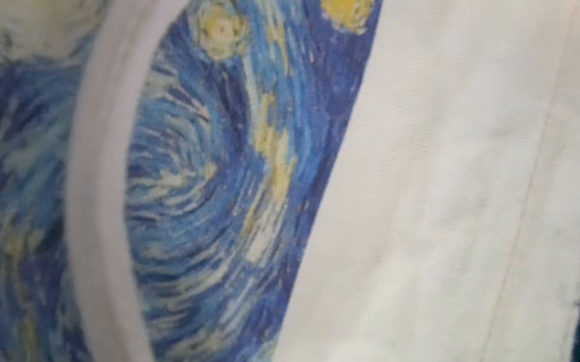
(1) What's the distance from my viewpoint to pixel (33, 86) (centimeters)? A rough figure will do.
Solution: Approx. 7 centimeters
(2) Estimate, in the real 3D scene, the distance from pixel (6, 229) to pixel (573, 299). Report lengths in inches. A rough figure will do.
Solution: Approx. 8 inches
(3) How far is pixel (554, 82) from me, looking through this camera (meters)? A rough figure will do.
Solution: Approx. 0.16 meters
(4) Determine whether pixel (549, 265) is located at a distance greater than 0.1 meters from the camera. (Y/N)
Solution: Y
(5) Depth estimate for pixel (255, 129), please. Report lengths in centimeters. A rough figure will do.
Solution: Approx. 10 centimeters
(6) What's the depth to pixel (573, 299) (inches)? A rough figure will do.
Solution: Approx. 7 inches
